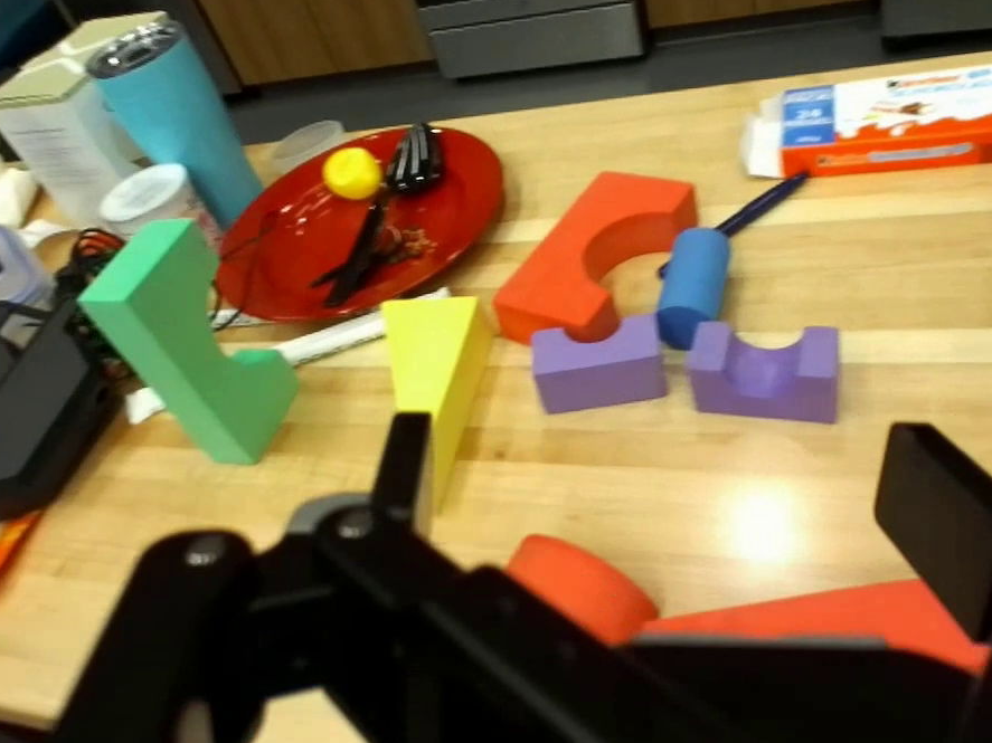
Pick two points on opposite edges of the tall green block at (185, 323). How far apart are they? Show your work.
Physical size ≈ 15.5 cm
Endpoints: (124, 249), (276, 432)
Size in the image = √((276 − 124)² + (432 − 249)²) = 238 px
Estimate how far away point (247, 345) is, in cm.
65.2
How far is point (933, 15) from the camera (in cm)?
251.1
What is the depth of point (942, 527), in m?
0.14
